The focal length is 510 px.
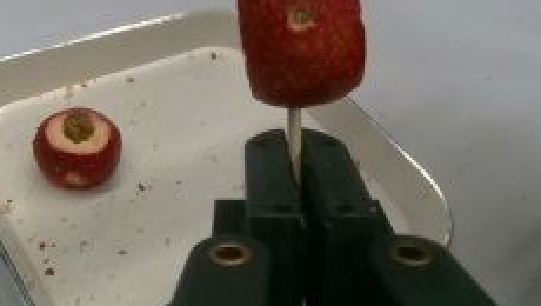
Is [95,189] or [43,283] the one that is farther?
[95,189]

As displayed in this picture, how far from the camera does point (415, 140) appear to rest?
0.830 ft

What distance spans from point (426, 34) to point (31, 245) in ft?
0.851

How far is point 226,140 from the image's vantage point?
21.2 centimetres

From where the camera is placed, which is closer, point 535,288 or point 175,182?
point 175,182

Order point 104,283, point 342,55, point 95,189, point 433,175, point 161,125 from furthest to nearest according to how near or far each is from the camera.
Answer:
point 433,175
point 161,125
point 95,189
point 104,283
point 342,55

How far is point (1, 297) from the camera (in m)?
0.149

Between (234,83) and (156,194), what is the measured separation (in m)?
0.074

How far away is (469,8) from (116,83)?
26.1 centimetres

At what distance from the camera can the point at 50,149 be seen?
0.164 metres

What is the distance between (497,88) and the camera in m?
0.304

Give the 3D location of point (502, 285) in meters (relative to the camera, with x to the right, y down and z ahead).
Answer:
(0.092, 0.053, 0.209)

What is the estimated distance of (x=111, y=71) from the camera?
0.712 ft

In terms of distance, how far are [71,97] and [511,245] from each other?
195 millimetres

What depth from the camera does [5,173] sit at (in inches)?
6.80

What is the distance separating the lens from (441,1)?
1.170 feet

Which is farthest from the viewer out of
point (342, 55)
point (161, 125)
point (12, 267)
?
point (161, 125)

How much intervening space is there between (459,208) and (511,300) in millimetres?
43

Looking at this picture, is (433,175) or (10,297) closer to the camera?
(10,297)

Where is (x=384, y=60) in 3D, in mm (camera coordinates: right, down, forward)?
(63, -52, 290)

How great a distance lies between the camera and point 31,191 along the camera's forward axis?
0.561 feet

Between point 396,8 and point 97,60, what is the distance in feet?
0.666

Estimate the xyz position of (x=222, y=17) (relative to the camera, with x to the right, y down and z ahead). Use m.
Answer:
(-0.023, -0.065, 0.243)
